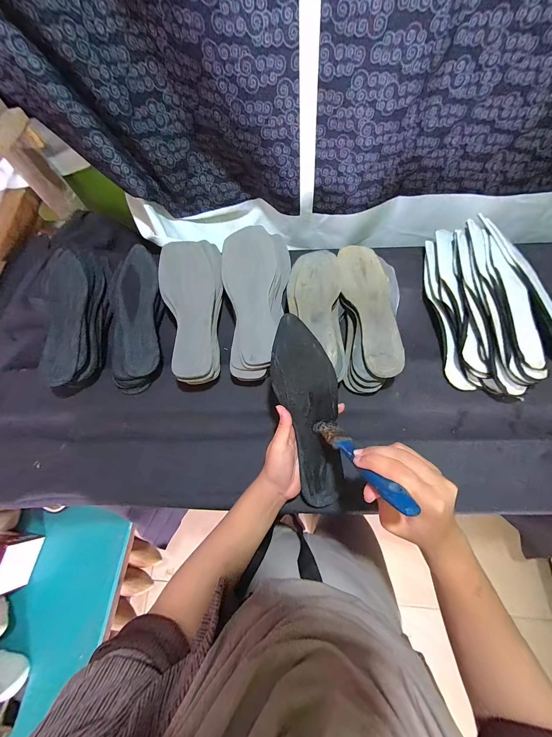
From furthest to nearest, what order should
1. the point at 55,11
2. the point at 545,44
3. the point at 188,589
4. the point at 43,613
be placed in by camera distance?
the point at 43,613 → the point at 545,44 → the point at 55,11 → the point at 188,589

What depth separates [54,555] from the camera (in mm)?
617

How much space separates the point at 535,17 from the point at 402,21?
0.208 m

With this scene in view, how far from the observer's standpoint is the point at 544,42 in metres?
0.419

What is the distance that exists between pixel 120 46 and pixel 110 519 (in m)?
0.900

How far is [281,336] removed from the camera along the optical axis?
331mm

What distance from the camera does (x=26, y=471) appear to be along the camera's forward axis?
42.7 centimetres

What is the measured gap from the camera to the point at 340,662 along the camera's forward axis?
0.207m

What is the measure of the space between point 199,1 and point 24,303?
55.3 cm

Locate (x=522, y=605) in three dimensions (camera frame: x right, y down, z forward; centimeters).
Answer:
(94.5, 90.7, 104.5)

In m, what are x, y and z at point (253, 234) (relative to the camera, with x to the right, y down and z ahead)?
(-0.039, -0.232, 0.473)

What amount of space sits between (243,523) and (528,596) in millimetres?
1396

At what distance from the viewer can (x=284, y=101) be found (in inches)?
17.96

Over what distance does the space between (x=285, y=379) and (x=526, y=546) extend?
1176 millimetres

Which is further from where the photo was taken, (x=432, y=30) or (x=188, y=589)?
(x=432, y=30)

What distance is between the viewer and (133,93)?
0.471 meters

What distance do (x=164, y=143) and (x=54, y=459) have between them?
0.600m

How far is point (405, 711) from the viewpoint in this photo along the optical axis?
0.606ft

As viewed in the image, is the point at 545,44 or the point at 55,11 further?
the point at 545,44

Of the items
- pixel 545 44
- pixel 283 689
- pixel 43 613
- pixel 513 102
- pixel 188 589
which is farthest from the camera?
pixel 43 613

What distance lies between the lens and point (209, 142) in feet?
1.828

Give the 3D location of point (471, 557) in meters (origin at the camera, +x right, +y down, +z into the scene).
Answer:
(0.189, 0.182, 0.263)

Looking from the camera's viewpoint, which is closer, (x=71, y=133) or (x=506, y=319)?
(x=506, y=319)
